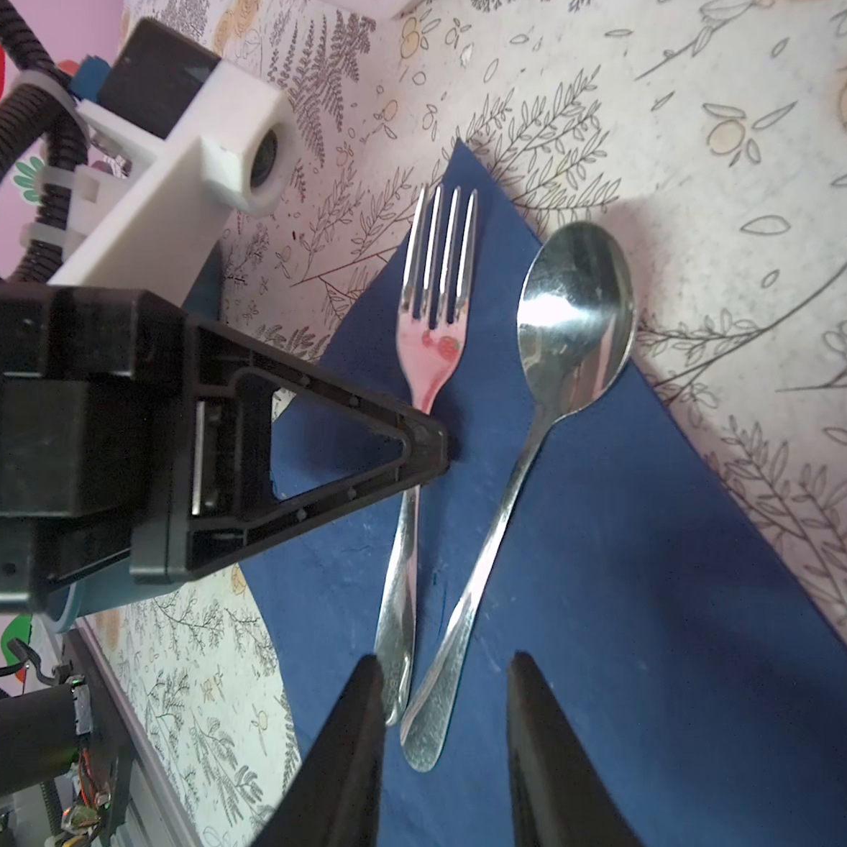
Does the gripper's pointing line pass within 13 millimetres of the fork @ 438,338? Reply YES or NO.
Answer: NO
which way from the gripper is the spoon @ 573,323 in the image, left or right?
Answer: right
